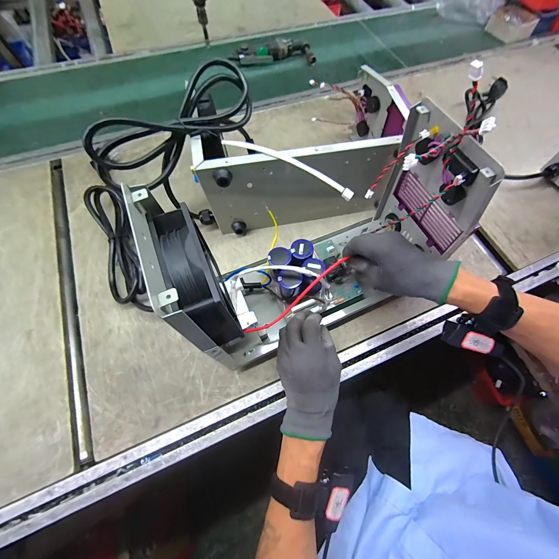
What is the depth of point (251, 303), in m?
0.277
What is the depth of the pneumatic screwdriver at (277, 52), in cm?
73.2
